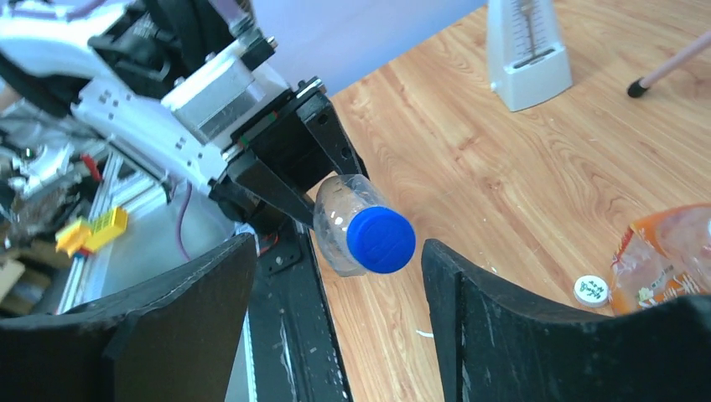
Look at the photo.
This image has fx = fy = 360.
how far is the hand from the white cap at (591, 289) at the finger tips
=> The white cap at (591, 289) is 328 millimeters away.
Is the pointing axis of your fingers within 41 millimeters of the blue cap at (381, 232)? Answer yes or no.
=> yes
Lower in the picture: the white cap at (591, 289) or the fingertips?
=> The white cap at (591, 289) is lower in the picture.
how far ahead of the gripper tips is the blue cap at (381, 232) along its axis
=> 10 millimeters in the pointing direction.
